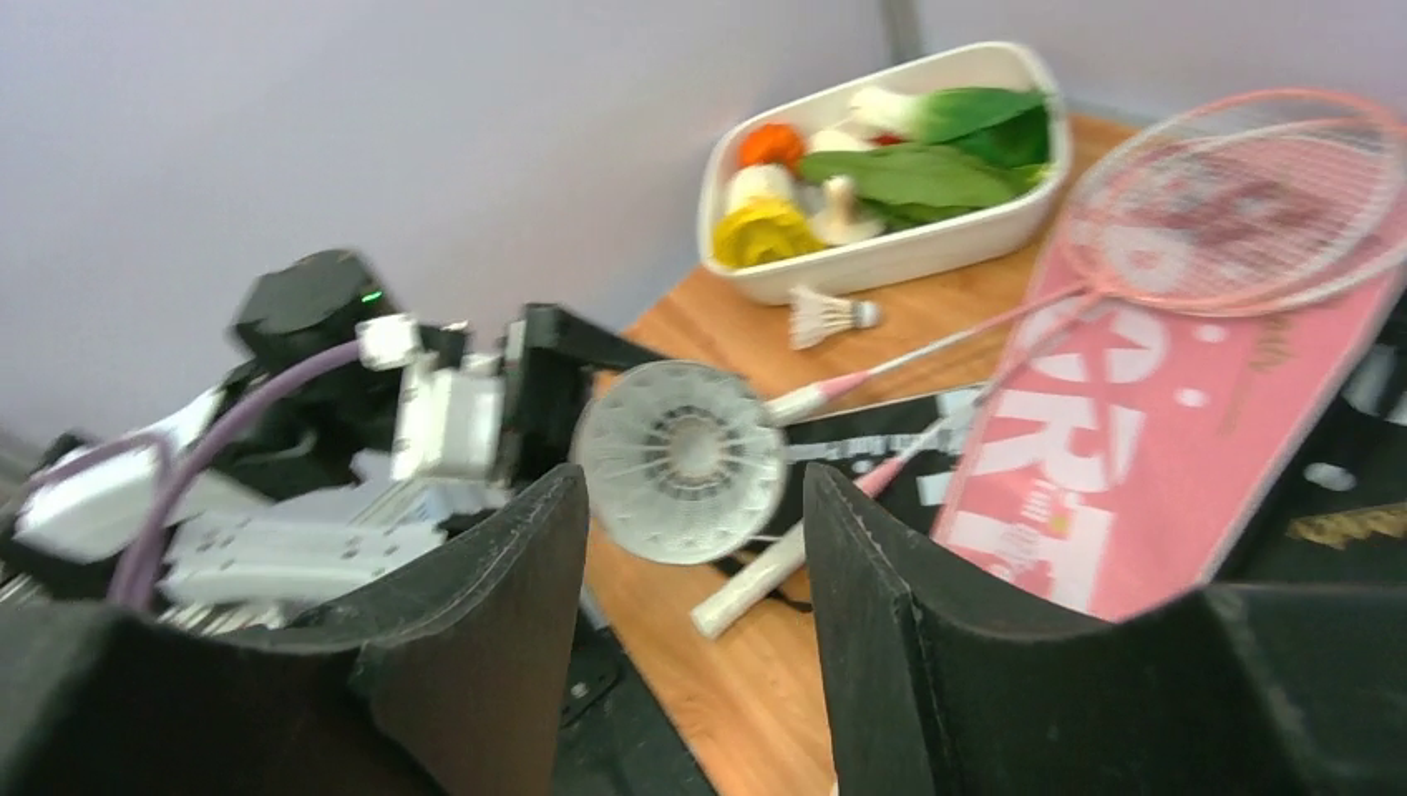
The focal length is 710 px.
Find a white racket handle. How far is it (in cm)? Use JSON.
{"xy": [778, 563], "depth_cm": 56.6}
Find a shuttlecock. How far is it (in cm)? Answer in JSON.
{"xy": [823, 314], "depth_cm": 68.6}
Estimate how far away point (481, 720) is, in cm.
7.8
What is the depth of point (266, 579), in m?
0.523
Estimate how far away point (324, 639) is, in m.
0.061
